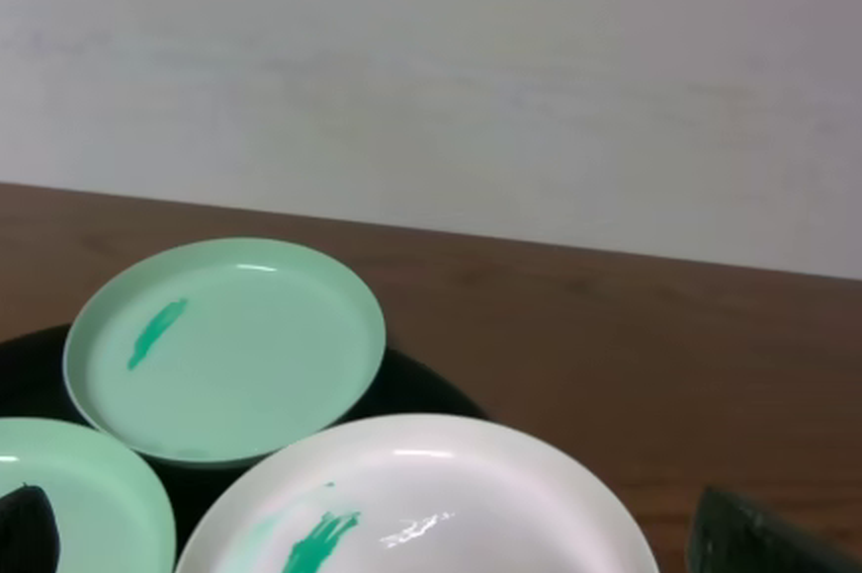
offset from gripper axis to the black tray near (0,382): left by 21.0 centimeters, down by 12.1 centimeters
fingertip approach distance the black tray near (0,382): 24.4 centimeters
